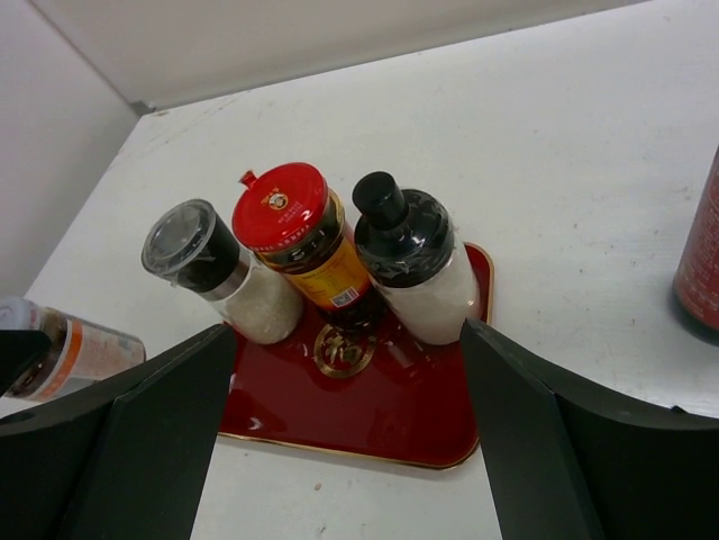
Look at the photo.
Operator: Teleop here, how wide is the small bottle near (412, 253) so I can set the jaws?
Robot: I'd say 0.055 m.
Operator: The taller red-labelled bottle near (288, 218) less wide than 0.12 m?
Robot: Yes
Operator: Say which is nearer to the lens: the tray or the small bottle near (412, 253).
Robot: That's the small bottle.
